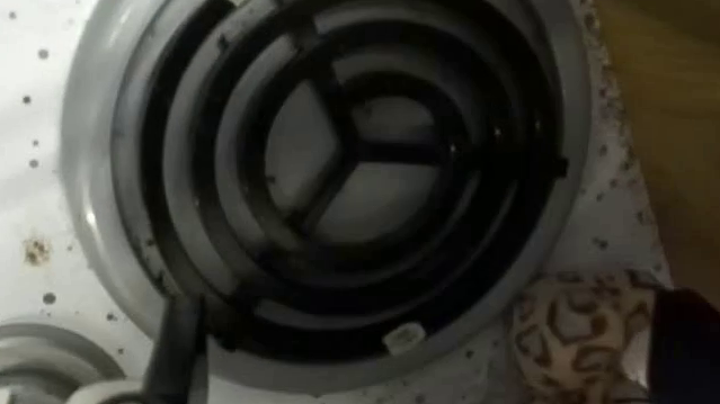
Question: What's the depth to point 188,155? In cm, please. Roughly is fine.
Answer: 18 centimeters.

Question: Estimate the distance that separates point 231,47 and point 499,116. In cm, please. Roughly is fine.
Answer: 7 centimeters.

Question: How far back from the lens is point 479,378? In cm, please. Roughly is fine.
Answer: 24 centimeters.

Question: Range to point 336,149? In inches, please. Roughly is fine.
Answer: 8 inches.

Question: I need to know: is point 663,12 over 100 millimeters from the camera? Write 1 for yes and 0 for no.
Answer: 1

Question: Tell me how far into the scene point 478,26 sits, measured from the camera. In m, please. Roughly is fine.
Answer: 0.19 meters.

